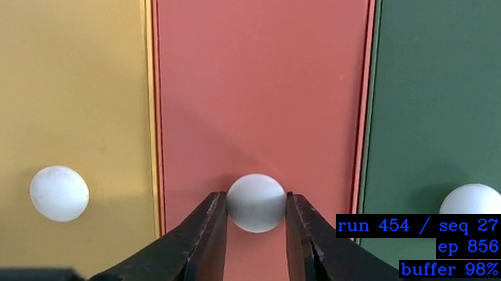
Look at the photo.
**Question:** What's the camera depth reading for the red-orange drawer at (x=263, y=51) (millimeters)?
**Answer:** It's about 134 mm away.

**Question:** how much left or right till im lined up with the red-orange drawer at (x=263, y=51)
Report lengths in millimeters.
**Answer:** 3 mm to the right to line up with the red-orange drawer at (x=263, y=51).

